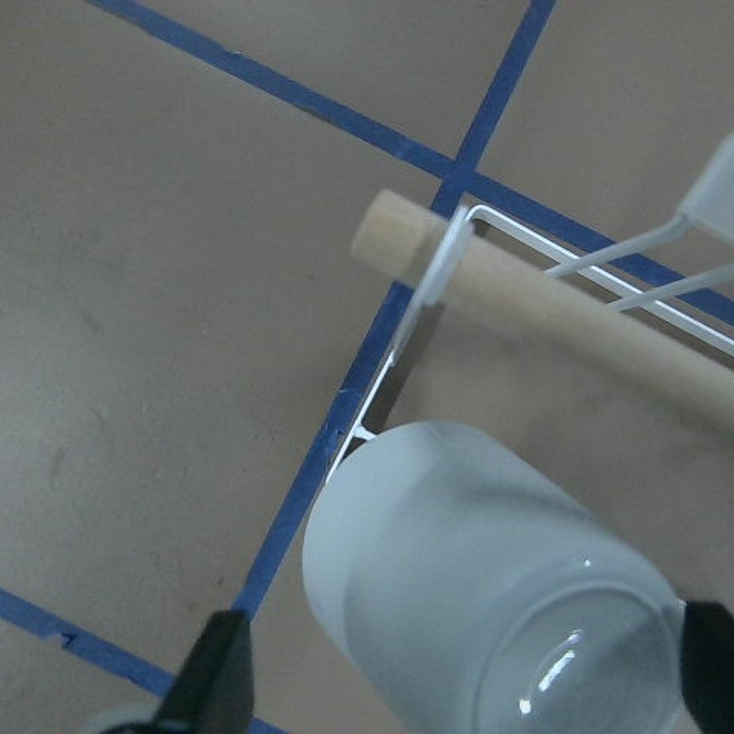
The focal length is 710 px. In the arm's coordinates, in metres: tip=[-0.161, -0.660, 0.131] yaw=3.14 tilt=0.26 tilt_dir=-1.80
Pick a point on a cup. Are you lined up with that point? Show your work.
Cup: at (483, 597)
Going straight down, the gripper lands at: (462, 622)
Gap right in the image: about 0.001 m
Gap up in the image: about 0.010 m
Image right, in the arm's axes = (cos(yaw), sin(yaw)) = (cos(3.14), sin(3.14)) = (-1.000, 0.002)
Image up, in the arm's axes = (-sin(yaw), cos(yaw)) = (-0.002, -1.000)
Move = gap right * image right + gap up * image up = 0.001 * (-1.000, 0.002) + 0.010 * (-0.002, -1.000) = (-0.001, -0.010) m
New position = tip + move = (-0.161, -0.660) + (-0.001, -0.010) = (-0.162, -0.670) m
Distance to move = sqrt((-0.001)^2 + (-0.010)^2) = 0.010 m
Lined up (within 0.02 m)? 0.010 < 0.02, so yes
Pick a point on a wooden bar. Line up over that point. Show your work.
Wooden bar: at (636, 344)
Going straight down, the gripper lands at: (462, 622)
Gap right in the image: about 0.025 m
Gap up in the image: about 0.054 m
Image right, in the arm's axes = (cos(yaw), sin(yaw)) = (cos(3.14), sin(3.14)) = (-1.000, 0.002)
Image up, in the arm's axes = (-sin(yaw), cos(yaw)) = (-0.002, -1.000)
Move = gap right * image right + gap up * image up = 0.025 * (-1.000, 0.002) + 0.054 * (-0.002, -1.000) = (-0.025, -0.054) m
New position = tip + move = (-0.161, -0.660) + (-0.025, -0.054) = (-0.186, -0.714) m
Distance to move = sqrt((-0.025)^2 + (-0.054)^2) = 0.060 m
Lined up already (within 0.02 m)? 0.060 >= 0.02, so no
